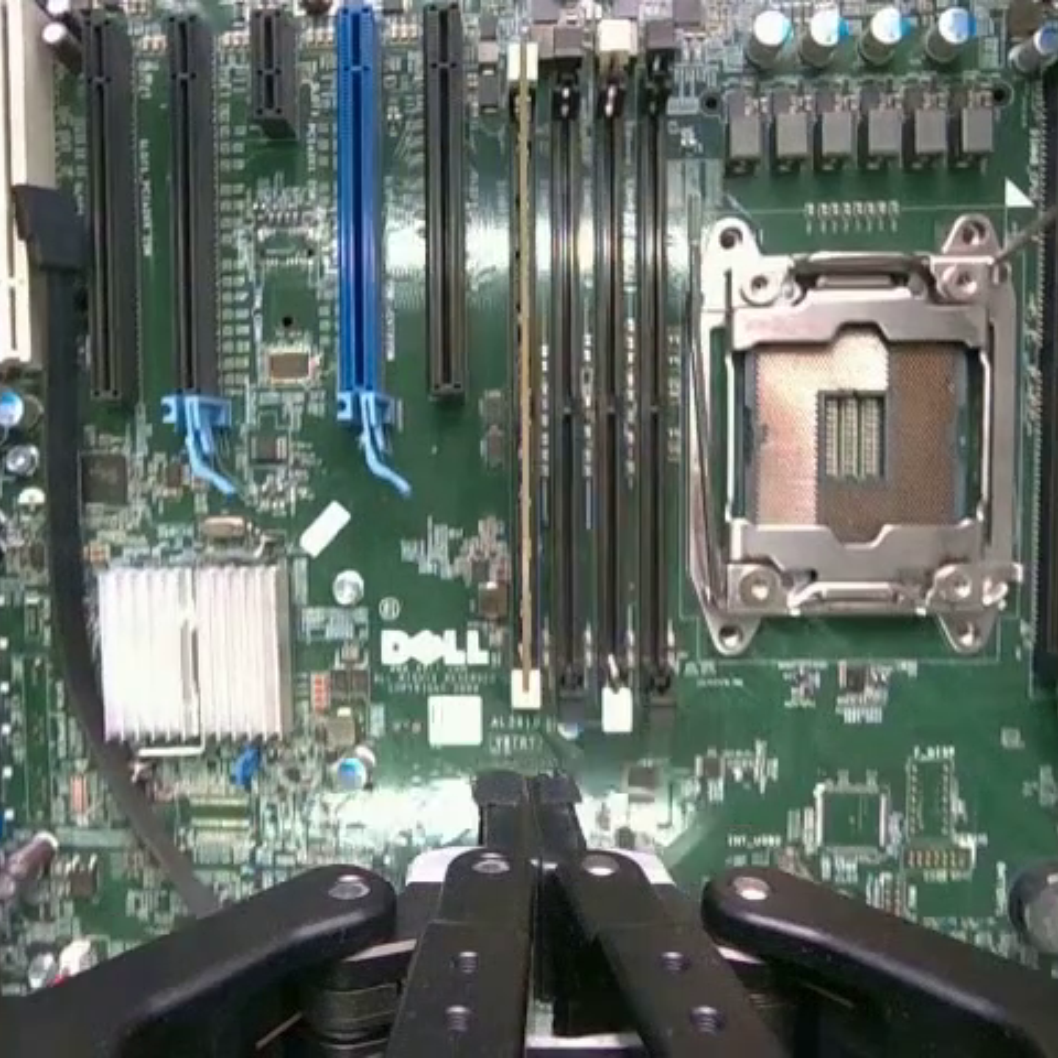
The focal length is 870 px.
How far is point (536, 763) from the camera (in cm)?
21.5
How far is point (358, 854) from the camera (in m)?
0.218
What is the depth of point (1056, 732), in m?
0.207
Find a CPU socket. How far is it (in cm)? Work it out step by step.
Pixel: (854, 375)
Opposite edges: (851, 255), (855, 614)
Span in the image = sqrt((855 - 851)^2 + (614 - 255)^2) = 359 px
Physical span: about 8.4 cm
Distance = focal length * physical span / span in the image = 870 * 8.4 / 359 = 20.4 cm
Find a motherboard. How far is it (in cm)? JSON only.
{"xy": [569, 406], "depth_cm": 20.7}
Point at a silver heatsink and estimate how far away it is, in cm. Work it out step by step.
Pixel: (197, 660)
Opposite edges: (102, 658), (287, 650)
Span in the image = sqrt((287 - 102)^2 + (658 - 650)^2) = 185 px
Physical span: about 4.5 cm
Distance = focal length * physical span / span in the image = 870 * 4.5 / 185 = 21.2 cm
